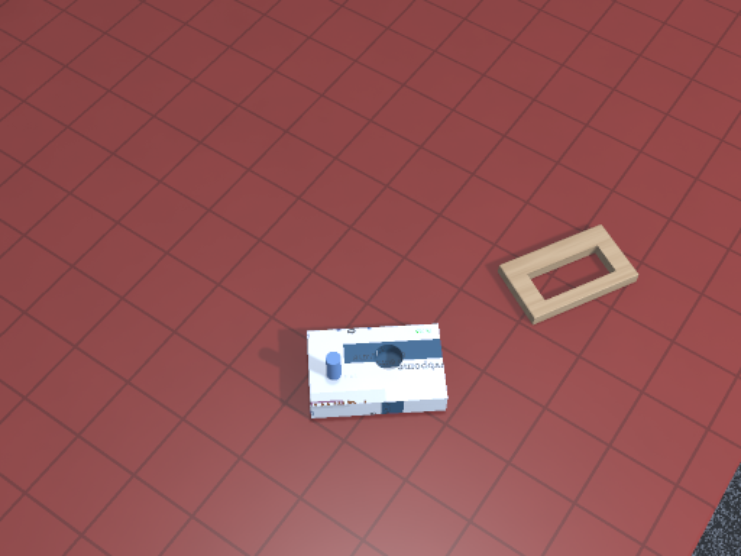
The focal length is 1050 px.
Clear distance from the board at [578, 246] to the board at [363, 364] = 0.062 m
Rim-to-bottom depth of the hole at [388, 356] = 0.009 m
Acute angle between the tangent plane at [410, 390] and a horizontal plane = 0 deg
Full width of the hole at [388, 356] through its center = 0.018 m
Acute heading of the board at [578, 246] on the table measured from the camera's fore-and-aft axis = 63 deg
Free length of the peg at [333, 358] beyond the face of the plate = 0.020 m
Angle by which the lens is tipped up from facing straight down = 34 deg
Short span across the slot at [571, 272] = 0.023 m
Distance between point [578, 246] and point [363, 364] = 0.176 m
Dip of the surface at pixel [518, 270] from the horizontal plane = 0 deg
